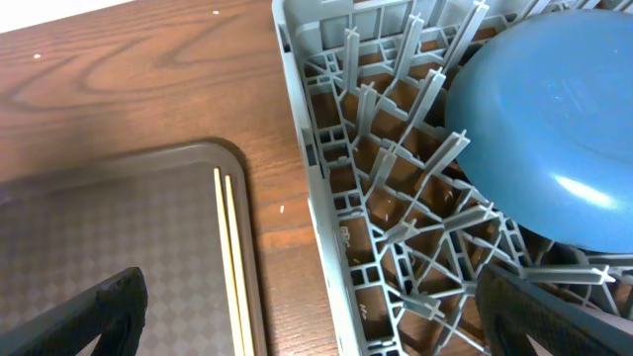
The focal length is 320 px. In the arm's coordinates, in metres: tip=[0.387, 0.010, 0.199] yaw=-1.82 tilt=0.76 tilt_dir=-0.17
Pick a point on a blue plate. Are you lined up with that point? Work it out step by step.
Blue plate: at (539, 102)
Where the gripper would land if lowered straight down: (327, 289)
Offset right in the picture ≈ 0.147 m
Offset up in the picture ≈ 0.121 m
Picture right, in the arm's axes = (cos(yaw), sin(yaw)) = (cos(-1.82), sin(-1.82)) = (-0.247, -0.969)
Picture up, in the arm's axes = (-sin(yaw), cos(yaw)) = (0.969, -0.247)
Move = offset right × picture right + offset up × picture up = 0.147 × (-0.247, -0.969) + 0.121 × (0.969, -0.247) = (0.081, -0.172) m
Goal = tip + move = (0.387, 0.010) + (0.081, -0.172) = (0.468, -0.162) m
Length of the move = √(0.081² + (-0.172)²) = 0.190 m
Lined up (within 0.02 m)? 0.190 ≥ 0.02, so no
